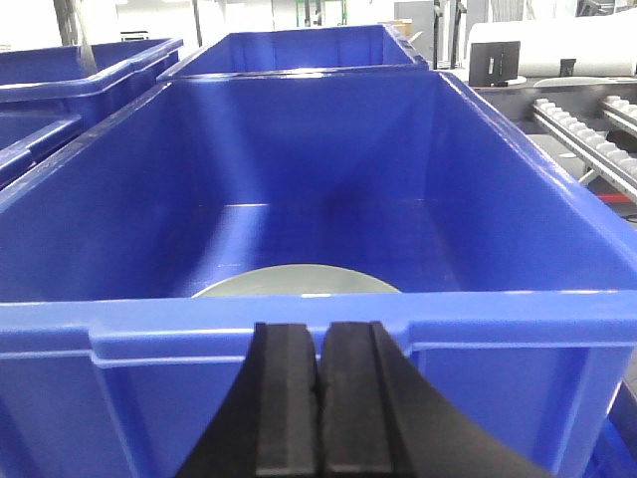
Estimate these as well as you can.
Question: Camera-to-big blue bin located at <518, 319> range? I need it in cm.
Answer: The camera depth at the big blue bin located at <518, 319> is 18.8 centimeters.

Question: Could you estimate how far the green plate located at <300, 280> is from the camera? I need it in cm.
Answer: The distance from the camera to the green plate located at <300, 280> is 45.5 centimeters.

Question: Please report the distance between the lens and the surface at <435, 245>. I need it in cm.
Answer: The camera depth at the surface at <435, 245> is 53.6 centimeters.

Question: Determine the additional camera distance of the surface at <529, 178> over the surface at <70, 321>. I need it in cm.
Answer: Seen from the camera, the surface at <529, 178> lies further off than the surface at <70, 321> by about 11.7 centimeters.

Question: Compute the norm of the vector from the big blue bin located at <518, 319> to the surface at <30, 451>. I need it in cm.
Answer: The direct distance between the big blue bin located at <518, 319> and the surface at <30, 451> works out to 22.6 centimeters.

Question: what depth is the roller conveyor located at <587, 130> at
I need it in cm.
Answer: Seen from the camera, the roller conveyor located at <587, 130> lies at a depth of 87.5 centimeters.

